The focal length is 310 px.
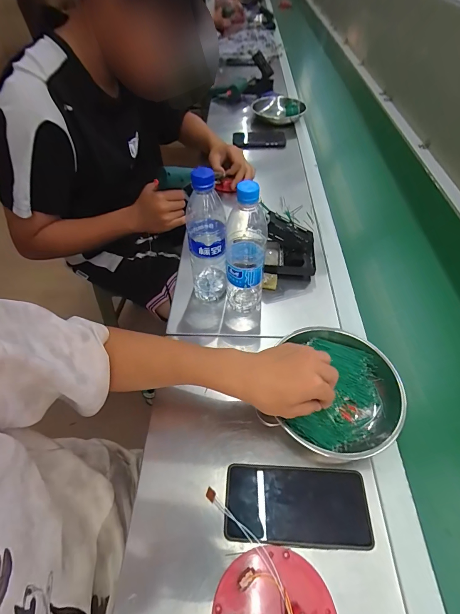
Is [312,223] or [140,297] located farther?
[140,297]

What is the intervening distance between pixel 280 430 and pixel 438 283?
2.672 ft

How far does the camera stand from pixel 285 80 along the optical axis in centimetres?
128.3

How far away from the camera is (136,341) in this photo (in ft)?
1.297

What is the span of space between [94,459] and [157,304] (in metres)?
0.433

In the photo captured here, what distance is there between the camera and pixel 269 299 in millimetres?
656

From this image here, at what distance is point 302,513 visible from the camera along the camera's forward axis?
0.357m

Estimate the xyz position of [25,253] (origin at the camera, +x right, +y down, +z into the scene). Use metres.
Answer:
(-0.497, -0.131, 0.752)

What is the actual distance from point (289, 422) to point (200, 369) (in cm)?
14.1

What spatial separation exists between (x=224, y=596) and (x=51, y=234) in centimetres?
74.1

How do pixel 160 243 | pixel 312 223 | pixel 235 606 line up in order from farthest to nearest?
pixel 160 243
pixel 312 223
pixel 235 606

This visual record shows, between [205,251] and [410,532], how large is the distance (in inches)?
17.52

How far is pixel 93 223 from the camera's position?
734 mm

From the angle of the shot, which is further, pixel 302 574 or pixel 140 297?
pixel 140 297

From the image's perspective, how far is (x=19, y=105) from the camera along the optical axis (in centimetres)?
59.3

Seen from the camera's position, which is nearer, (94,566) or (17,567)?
(17,567)

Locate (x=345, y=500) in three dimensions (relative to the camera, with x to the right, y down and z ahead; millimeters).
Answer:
(133, 223, 358)

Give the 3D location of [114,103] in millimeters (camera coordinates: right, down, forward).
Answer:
(-259, -455, 696)

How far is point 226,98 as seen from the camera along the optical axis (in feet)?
4.041

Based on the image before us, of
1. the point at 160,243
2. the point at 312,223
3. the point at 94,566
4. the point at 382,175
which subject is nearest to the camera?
the point at 94,566

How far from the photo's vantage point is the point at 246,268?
481 mm

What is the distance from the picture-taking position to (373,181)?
3.461 ft

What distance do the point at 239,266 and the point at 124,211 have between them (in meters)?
0.385
